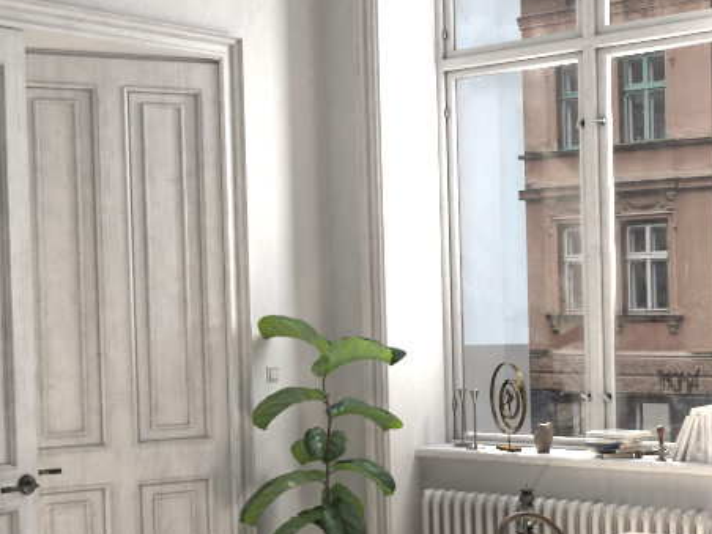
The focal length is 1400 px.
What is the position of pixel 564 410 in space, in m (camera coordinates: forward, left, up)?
(6.74, -1.01, -0.70)

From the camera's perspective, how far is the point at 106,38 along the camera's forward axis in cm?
598

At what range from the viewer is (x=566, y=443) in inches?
264

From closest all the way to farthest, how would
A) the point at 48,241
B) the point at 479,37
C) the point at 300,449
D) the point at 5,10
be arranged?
the point at 5,10 < the point at 48,241 < the point at 300,449 < the point at 479,37

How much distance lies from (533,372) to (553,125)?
1.21 meters

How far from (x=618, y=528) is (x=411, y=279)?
165 cm

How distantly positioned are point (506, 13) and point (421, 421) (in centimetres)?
207

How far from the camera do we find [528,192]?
6872mm

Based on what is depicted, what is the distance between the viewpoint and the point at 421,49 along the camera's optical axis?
7089 millimetres

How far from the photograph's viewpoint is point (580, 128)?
21.9 feet

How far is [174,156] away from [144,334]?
83 centimetres

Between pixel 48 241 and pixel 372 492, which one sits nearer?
pixel 48 241

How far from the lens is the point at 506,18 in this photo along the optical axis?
6.96 m

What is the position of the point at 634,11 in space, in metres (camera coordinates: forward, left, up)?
(6.50, -1.29, 1.18)

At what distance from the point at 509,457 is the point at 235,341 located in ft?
4.61

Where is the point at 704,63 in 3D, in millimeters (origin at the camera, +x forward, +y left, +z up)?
(6272, -1562, 908)

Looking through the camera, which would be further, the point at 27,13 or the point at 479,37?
the point at 479,37

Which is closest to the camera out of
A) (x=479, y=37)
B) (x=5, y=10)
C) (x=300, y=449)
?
(x=5, y=10)

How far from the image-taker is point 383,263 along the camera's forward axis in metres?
6.81

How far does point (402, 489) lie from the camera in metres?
6.85

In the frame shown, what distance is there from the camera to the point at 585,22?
6.62 meters

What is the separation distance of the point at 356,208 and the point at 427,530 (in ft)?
5.29

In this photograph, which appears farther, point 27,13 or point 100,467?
point 100,467
